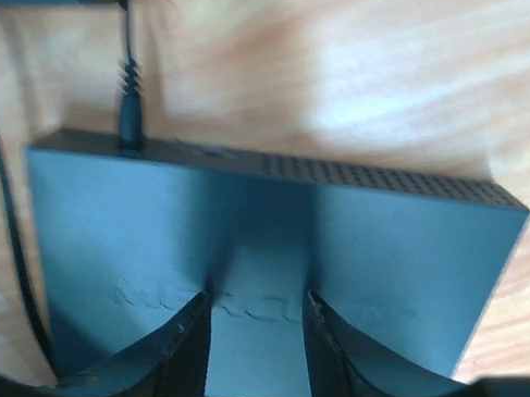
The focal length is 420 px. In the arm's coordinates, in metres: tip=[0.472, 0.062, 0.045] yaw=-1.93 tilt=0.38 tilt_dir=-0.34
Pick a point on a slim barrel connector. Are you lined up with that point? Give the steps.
Slim barrel connector: pixel (128, 121)
Going straight down, the gripper lands at: (256, 299)
Offset right in the picture ≈ -0.041 m
Offset up in the picture ≈ 0.060 m
Picture right, in the arm's axes = (cos(yaw), sin(yaw)) = (cos(-1.93), sin(-1.93)) = (-0.352, -0.936)
Picture up, in the arm's axes = (-sin(yaw), cos(yaw)) = (0.936, -0.352)
Move = offset right × picture right + offset up × picture up = -0.041 × (-0.352, -0.936) + 0.060 × (0.936, -0.352) = (0.071, 0.017) m
New position = tip + move = (0.472, 0.062) + (0.071, 0.017) = (0.543, 0.079) m
Length of the move = √(0.071² + 0.017²) = 0.073 m
Lined up (within 0.02 m)? 0.073 ≥ 0.02, so no
